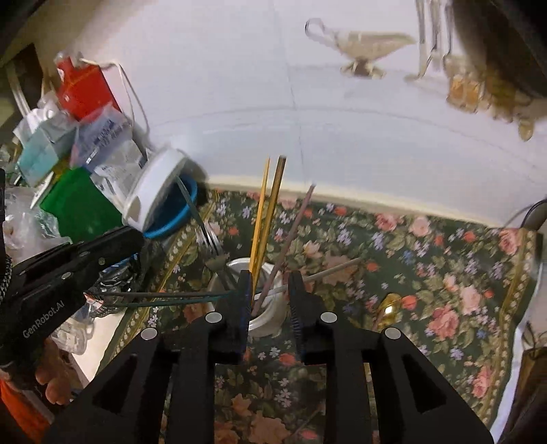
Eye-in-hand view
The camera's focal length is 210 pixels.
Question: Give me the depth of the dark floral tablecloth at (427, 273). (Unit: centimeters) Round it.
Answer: approximately 27 cm

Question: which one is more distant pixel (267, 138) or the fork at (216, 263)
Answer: pixel (267, 138)

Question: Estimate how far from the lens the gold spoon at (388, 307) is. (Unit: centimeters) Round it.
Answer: approximately 25 cm

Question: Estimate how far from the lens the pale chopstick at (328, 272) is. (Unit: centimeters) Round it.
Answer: approximately 31 cm

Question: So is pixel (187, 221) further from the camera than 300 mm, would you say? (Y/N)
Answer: Y

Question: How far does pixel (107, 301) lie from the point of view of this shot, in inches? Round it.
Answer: approximately 12 in

